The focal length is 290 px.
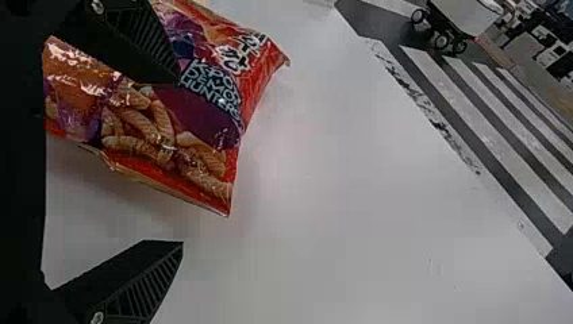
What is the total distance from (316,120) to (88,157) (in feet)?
0.74

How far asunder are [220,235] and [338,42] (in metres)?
0.41

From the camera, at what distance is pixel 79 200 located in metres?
0.19

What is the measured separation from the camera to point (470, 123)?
9.073 ft

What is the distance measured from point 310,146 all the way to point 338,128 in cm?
6.1

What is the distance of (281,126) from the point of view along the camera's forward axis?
31.1cm

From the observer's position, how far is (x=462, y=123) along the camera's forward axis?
265.3cm

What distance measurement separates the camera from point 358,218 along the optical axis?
28.2 cm

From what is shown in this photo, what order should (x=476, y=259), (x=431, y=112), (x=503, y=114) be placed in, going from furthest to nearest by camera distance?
(x=503, y=114)
(x=431, y=112)
(x=476, y=259)

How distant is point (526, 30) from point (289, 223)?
29.649ft

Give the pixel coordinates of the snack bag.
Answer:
(196, 131)

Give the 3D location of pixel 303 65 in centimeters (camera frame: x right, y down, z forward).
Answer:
(1.7, -13.2, 40.4)

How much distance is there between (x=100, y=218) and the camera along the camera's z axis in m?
0.18

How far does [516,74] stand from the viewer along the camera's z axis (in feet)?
17.15

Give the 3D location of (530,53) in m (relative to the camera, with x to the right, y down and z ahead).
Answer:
(4.252, -1.914, 5.171)

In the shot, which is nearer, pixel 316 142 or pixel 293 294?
pixel 293 294

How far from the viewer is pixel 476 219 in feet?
1.24

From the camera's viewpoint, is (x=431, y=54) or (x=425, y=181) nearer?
(x=425, y=181)
